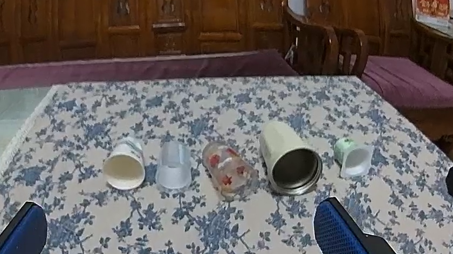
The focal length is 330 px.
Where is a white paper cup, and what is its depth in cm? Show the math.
Location: (126, 165)
Opposite edges: (103, 165), (144, 161)
Apparent size = √((144 − 103)² + (165 − 161)²) = 41 px
Real size ≈ 7.0 cm
Distance = focal length × real size / apparent size = 330 × 7.0 / 41 = 56.3 cm
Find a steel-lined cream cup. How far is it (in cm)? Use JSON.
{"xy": [289, 160], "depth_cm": 52.3}
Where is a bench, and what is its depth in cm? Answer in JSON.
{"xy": [154, 69], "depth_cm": 142.0}
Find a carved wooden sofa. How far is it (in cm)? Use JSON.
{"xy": [160, 13], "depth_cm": 157.7}
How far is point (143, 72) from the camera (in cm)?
139.4
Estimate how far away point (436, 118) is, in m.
1.10
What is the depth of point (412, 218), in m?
0.43
